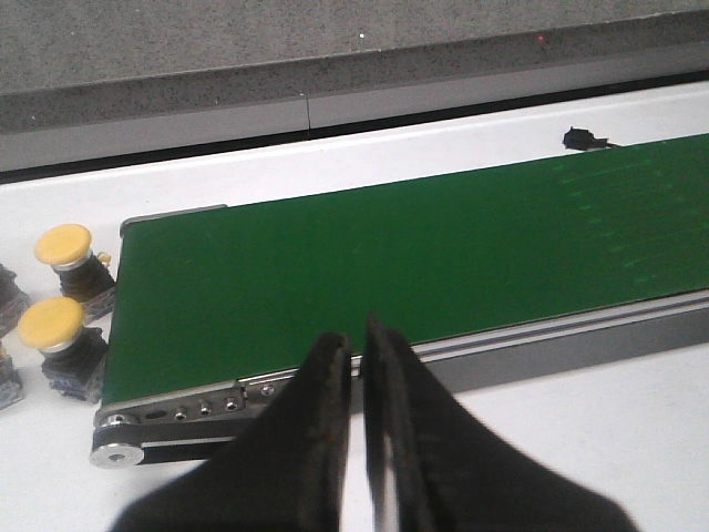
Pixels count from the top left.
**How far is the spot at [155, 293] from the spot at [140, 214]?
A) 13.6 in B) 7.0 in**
B)

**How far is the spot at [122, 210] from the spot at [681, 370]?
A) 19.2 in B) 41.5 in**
A)

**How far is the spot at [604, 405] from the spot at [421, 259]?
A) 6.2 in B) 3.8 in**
A)

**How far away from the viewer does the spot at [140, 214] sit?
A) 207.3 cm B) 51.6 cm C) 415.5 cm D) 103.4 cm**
B)

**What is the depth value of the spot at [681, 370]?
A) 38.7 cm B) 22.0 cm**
A)

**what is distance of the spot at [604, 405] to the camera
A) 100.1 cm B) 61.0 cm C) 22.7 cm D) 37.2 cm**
D)

